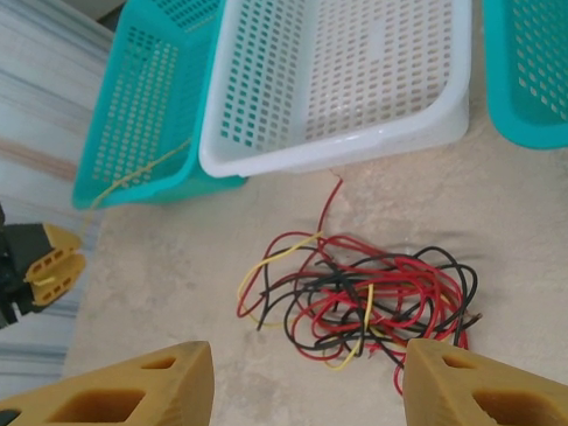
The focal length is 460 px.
1. 700 mm: is the surface at x=303, y=140 farther than that from the camera? Answer yes or no.
no
2. 590 mm: is the surface at x=504, y=155 farther than that from the camera? Answer yes or no.
no
3. 300 mm: is the surface at x=334, y=315 farther than that from the camera? Answer yes or no.
yes
4. 1600 mm: is the surface at x=99, y=13 farther than that from the camera? Answer yes or no.
yes
5. 800 mm: is the surface at x=544, y=323 farther than that from the camera? Answer yes or no.
no
6. 100 mm: is the surface at x=23, y=398 farther than that from the camera? Answer yes or no.
no
